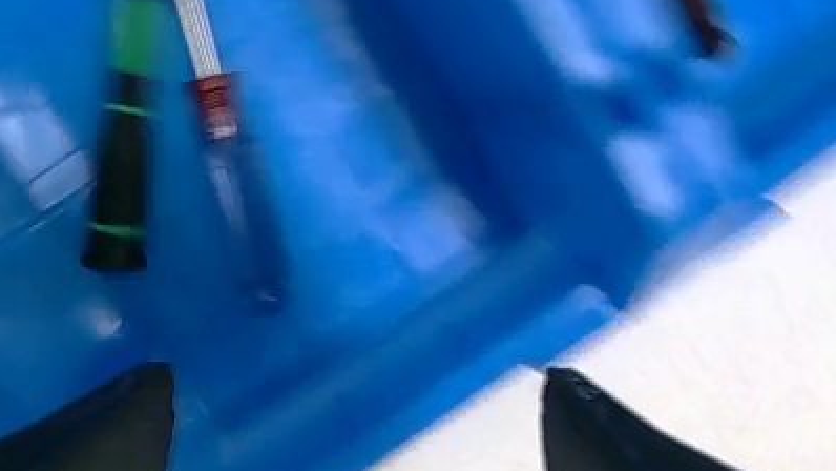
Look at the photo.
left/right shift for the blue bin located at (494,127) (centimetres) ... 3.6 right
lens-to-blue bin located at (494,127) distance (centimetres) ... 23.6
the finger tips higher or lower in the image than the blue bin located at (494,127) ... lower
